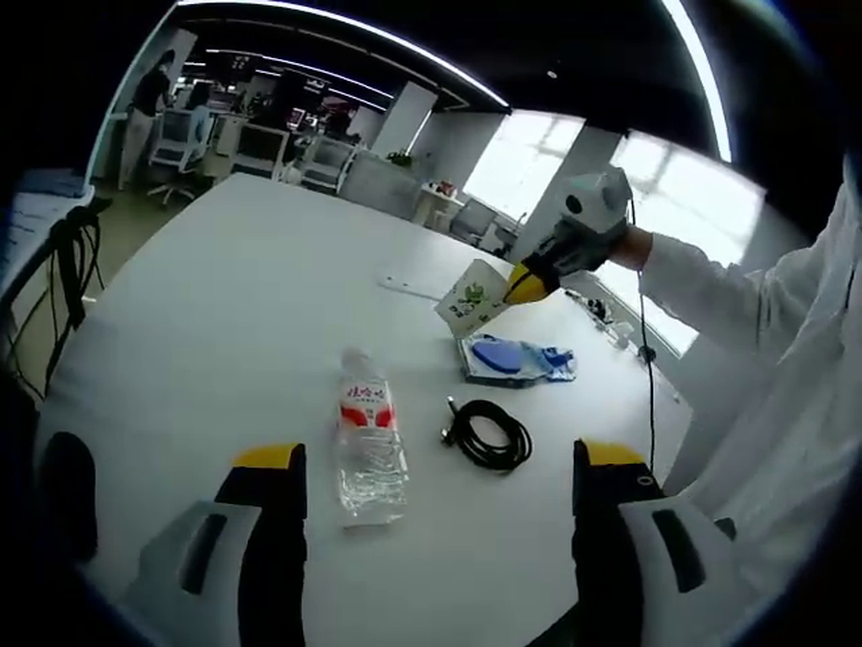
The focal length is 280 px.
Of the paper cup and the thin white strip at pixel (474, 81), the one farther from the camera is the thin white strip.
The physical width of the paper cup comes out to 0.06 m.
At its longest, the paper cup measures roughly 0.08 m.
